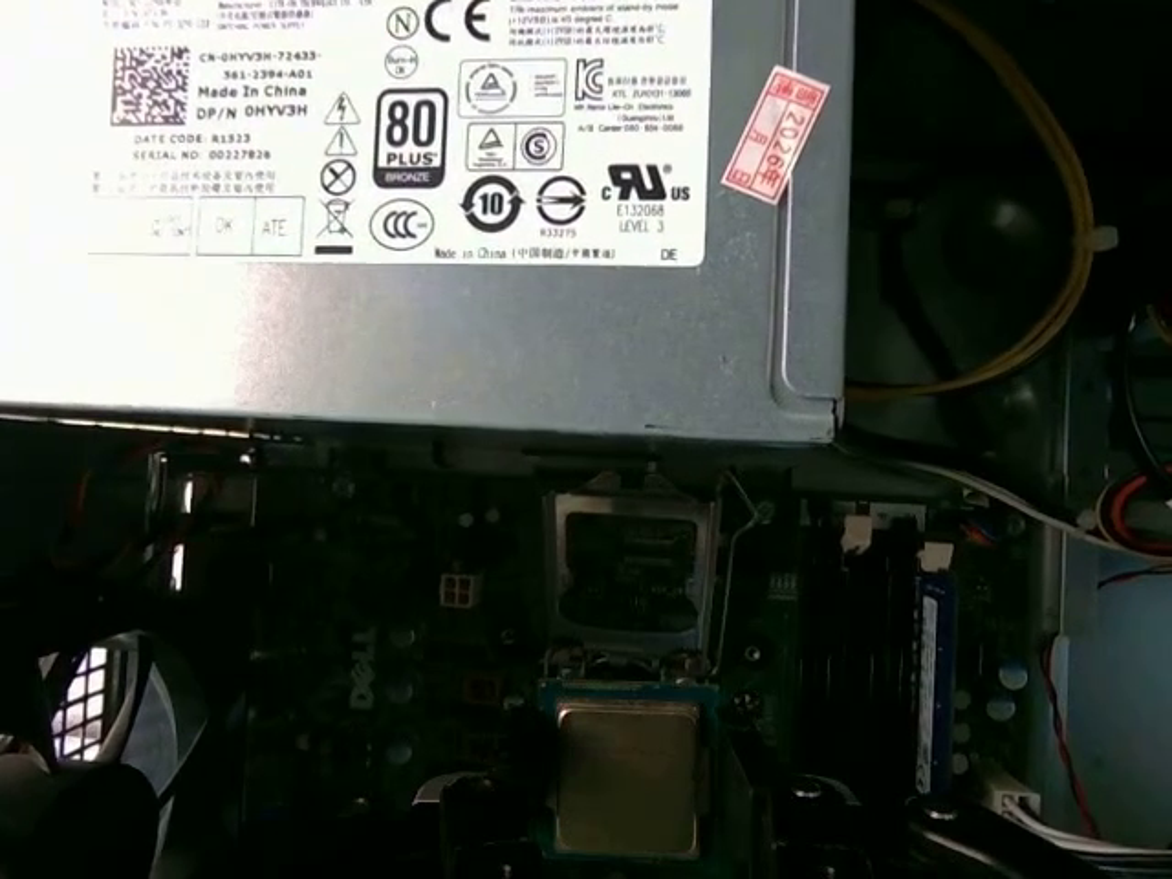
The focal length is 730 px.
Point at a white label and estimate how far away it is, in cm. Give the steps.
Pixel: (519, 132)
Edge pixels: (86, 133), (707, 133)
Size in pixels = 707 - 86 = 621 px
Physical size ≈ 7.7 cm
Depth = focal length · physical size / size in pixels = 730 · 7.7 / 621 = 9.1 cm
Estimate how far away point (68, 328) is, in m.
0.090
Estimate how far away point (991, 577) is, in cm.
21.4
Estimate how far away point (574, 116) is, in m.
0.085
